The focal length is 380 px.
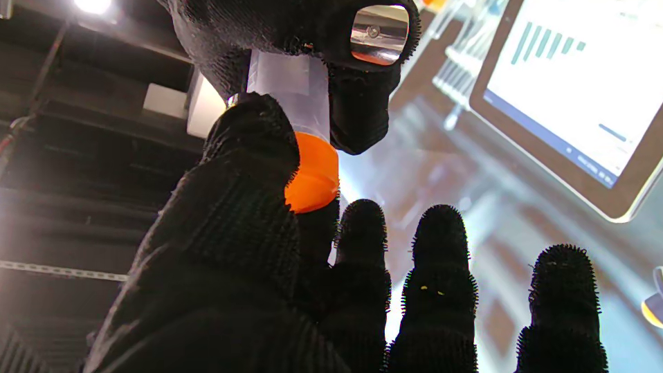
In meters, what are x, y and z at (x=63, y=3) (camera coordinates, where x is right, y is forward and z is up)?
(-2.959, 4.282, 2.006)

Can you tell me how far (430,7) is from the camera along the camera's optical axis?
3.171ft

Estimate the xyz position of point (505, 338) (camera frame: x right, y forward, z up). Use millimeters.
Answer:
(301, 634, -263)

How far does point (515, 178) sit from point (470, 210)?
104mm

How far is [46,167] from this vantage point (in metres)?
3.224

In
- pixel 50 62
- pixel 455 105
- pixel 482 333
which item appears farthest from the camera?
pixel 50 62

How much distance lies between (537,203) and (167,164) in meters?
3.697

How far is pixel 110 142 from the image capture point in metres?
3.568

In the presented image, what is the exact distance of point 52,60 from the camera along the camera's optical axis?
403.8 centimetres

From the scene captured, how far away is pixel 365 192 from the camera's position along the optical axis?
1.019m

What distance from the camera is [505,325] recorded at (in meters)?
0.637

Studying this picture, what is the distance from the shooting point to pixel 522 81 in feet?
2.369

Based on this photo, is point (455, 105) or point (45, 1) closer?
point (455, 105)

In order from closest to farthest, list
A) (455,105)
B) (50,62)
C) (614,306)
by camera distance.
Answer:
(614,306), (455,105), (50,62)

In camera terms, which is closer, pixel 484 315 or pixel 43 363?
pixel 484 315

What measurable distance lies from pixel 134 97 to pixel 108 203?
1.707 meters

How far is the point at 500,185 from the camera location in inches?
27.87

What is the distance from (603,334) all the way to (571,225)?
164 mm

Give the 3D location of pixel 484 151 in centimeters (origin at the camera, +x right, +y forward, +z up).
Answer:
(30.5, 75.4, 6.9)

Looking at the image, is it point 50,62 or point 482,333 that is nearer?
point 482,333

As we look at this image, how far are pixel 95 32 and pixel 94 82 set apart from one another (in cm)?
59.5

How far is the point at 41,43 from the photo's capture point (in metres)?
4.186

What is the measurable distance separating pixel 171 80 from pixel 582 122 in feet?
15.890
